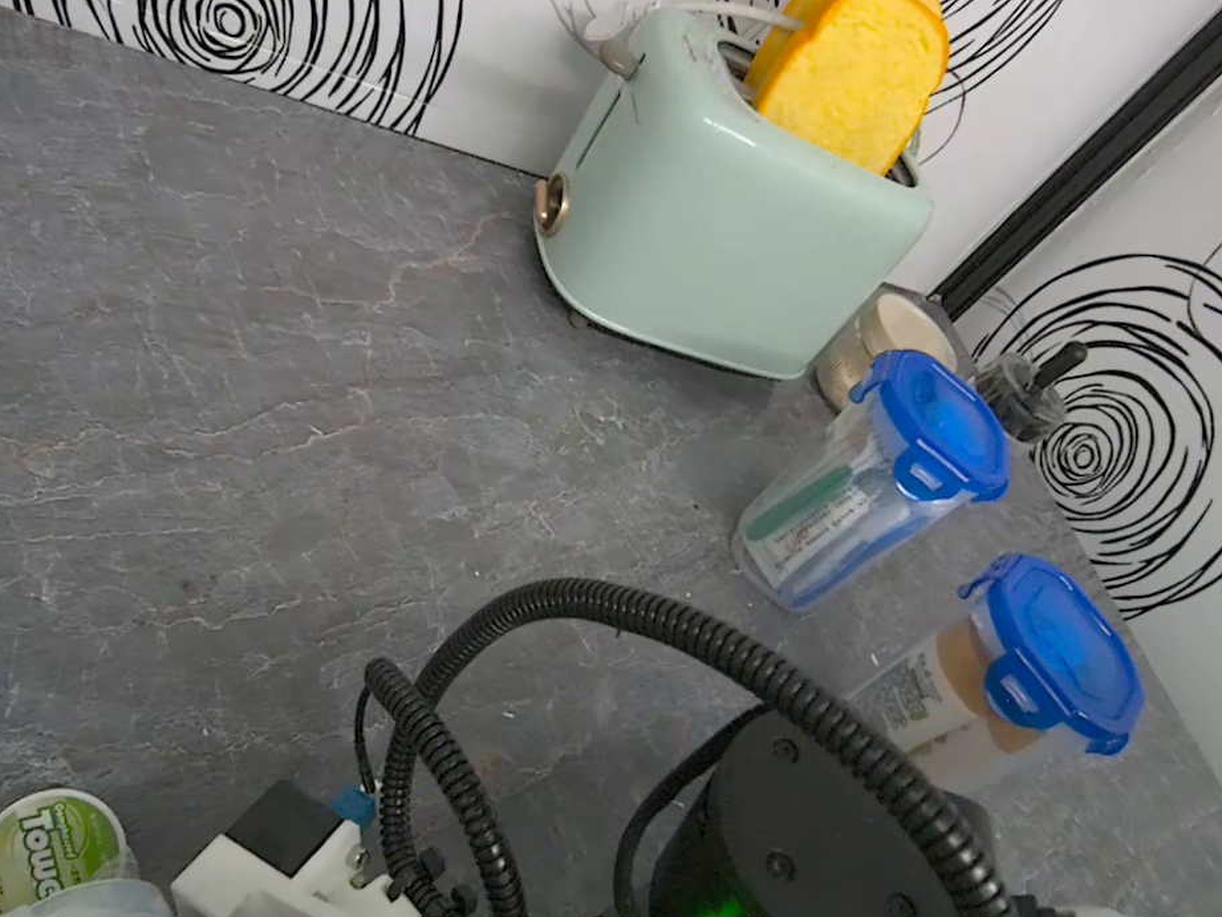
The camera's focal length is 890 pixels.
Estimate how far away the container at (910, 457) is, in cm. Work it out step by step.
Real span ≈ 15.6 cm
Opposite edges: (784, 606), (971, 391)
Span in the image = √((971 − 784)² + (606 − 391)²) = 285 px
Depth = focal length × real span / span in the image = 890 × 15.6 / 285 = 48.7 cm
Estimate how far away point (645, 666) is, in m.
0.477
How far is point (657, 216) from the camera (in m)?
0.539
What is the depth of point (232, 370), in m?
0.452
